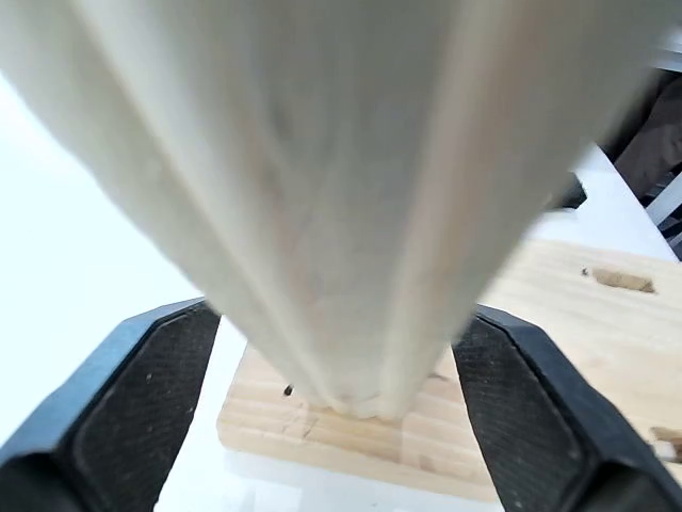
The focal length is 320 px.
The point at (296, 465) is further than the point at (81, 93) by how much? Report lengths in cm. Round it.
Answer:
10
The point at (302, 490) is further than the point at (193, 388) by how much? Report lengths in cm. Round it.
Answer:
5
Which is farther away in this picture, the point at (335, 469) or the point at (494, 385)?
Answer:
point at (335, 469)
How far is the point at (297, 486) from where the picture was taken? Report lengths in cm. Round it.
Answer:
13
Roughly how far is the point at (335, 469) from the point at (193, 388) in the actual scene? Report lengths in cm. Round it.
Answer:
8
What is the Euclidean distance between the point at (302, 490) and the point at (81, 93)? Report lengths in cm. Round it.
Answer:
15
